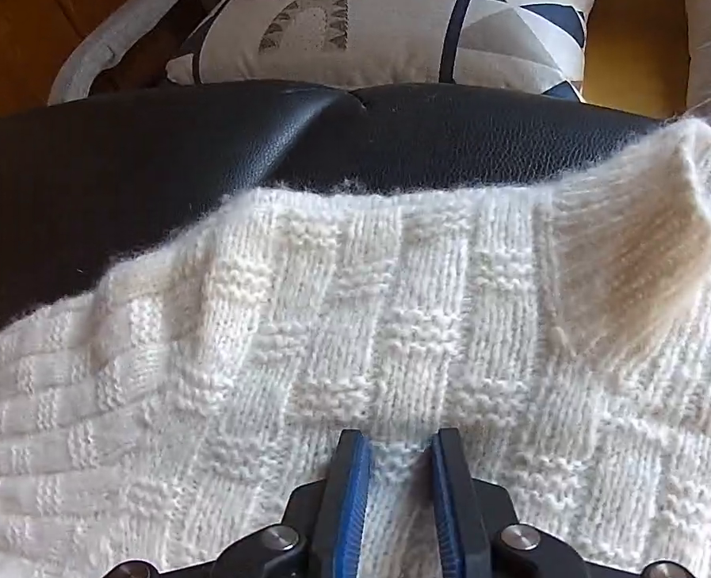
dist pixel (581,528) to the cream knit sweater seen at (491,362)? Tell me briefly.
Roughly 4.8 cm in a straight line.
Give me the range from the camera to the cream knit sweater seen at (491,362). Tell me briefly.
12.0 cm from the camera.
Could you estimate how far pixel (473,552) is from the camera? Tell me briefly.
7.2 cm from the camera.
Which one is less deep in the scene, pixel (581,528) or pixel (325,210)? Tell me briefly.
Closer: pixel (581,528)
